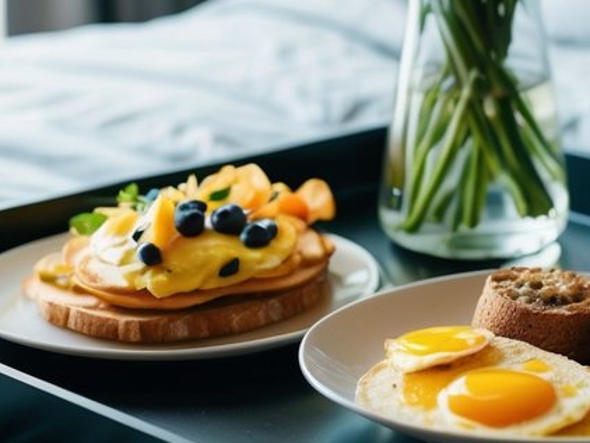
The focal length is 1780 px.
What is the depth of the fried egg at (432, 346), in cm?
103.7
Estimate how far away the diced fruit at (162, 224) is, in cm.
121.3
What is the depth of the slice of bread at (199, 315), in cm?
119.7
